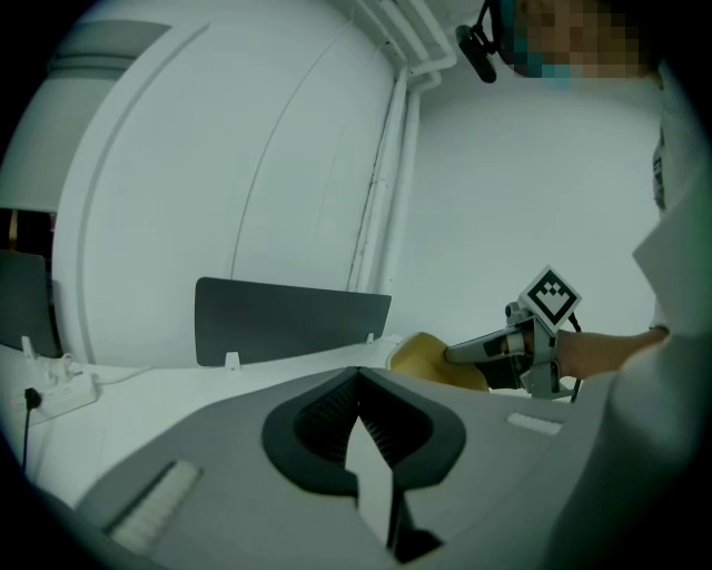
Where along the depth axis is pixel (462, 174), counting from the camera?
33.3 inches

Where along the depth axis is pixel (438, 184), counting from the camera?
36.8 inches

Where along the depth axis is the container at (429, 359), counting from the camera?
9.2 inches

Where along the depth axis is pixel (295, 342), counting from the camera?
20.5 inches

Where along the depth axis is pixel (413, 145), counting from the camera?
35.5 inches

